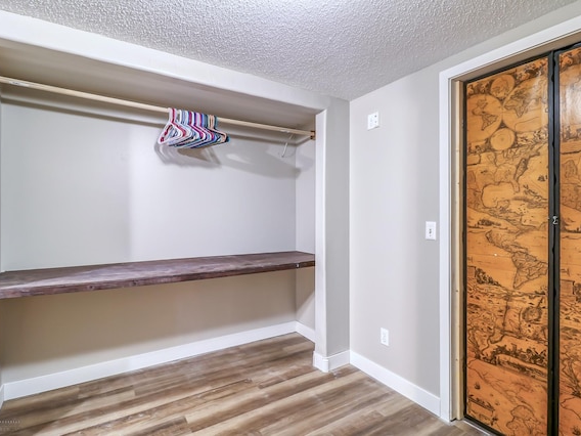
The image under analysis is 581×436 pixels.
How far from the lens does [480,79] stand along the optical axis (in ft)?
5.88

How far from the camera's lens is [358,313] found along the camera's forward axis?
8.19 feet

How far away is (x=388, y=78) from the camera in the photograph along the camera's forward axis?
83.5 inches

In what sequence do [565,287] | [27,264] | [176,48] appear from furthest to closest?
[27,264] → [176,48] → [565,287]

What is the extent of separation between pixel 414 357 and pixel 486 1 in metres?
2.00

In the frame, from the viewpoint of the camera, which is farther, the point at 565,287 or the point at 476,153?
the point at 476,153

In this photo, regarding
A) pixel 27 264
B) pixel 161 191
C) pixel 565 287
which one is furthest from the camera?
pixel 161 191

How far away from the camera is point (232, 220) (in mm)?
2858

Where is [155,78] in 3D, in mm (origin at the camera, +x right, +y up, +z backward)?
(-808, 839, -1845)

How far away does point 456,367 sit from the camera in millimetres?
1864

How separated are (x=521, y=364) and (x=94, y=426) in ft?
7.80

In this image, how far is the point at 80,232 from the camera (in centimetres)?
221

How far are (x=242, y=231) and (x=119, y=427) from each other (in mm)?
1659

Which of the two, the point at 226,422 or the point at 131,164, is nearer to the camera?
the point at 226,422

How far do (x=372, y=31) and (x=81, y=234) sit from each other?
2.29m

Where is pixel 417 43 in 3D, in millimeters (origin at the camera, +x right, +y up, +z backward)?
(694, 952, -1690)

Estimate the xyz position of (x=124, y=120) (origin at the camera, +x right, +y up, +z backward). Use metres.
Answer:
(-1.27, 0.75, -2.35)

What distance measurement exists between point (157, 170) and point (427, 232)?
2.07m

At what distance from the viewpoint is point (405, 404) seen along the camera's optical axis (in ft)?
6.59

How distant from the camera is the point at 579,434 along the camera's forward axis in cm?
143

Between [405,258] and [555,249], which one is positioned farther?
[405,258]

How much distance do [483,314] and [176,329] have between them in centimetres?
225

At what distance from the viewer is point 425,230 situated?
6.52 ft
